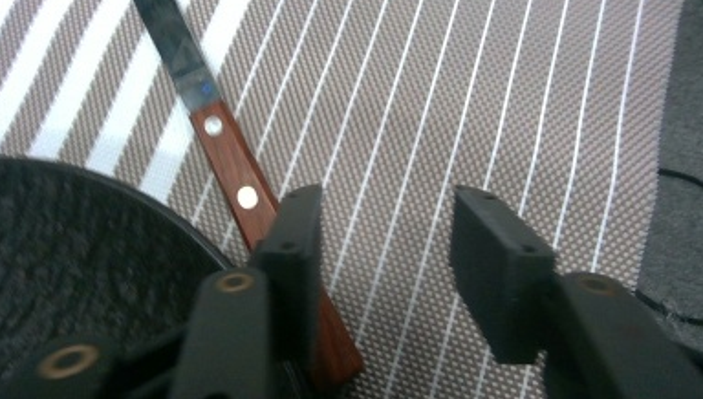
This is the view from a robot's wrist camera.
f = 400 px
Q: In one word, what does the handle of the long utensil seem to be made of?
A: Wood
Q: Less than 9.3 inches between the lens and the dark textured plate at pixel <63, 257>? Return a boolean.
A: true
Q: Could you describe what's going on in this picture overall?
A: A utensil with a brown riveted handle and a flat metal blade lies on a striped woven mat, next to a dark, rounded, textured item. Two black gripper fingers reach in from the bottom of the view. A grey surface with a thin dark cord shows along the right edge.
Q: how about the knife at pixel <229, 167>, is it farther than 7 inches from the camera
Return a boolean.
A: false
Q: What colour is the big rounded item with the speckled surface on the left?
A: It is black.
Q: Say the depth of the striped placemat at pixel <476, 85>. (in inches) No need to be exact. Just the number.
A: 5
